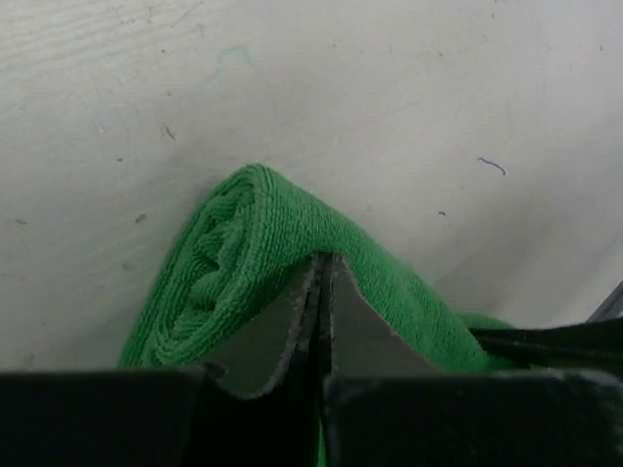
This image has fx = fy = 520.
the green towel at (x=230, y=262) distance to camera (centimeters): 14
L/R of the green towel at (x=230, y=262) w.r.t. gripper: left
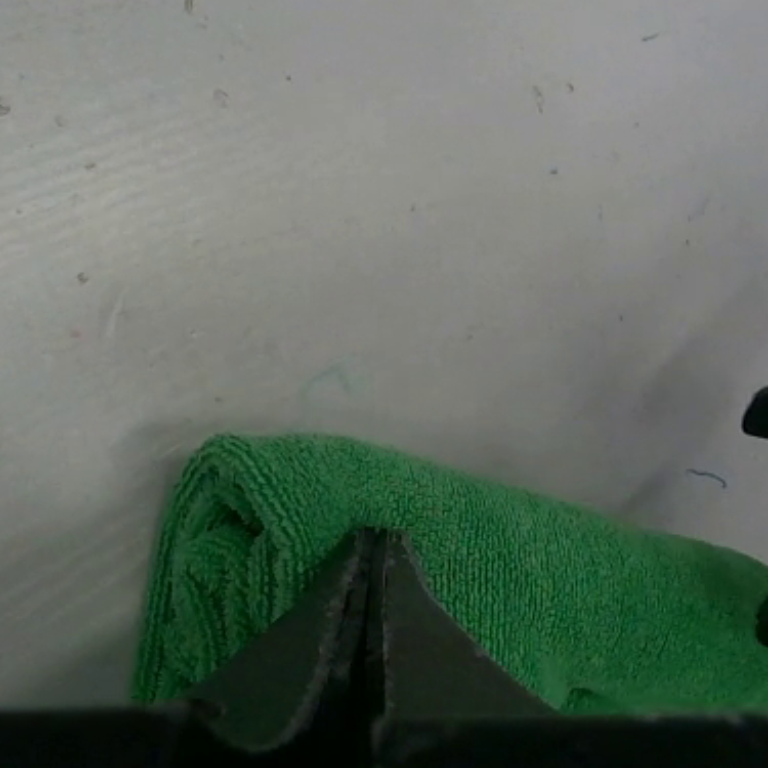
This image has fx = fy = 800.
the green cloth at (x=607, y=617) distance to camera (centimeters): 17
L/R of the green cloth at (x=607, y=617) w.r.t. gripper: right
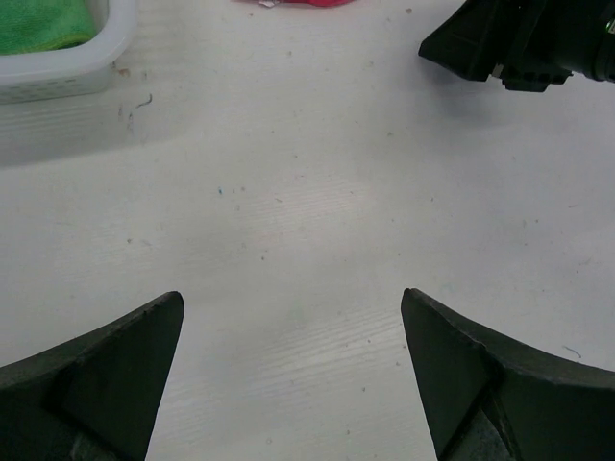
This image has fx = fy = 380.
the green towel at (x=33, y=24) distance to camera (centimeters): 22
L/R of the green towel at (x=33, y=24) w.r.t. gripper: left
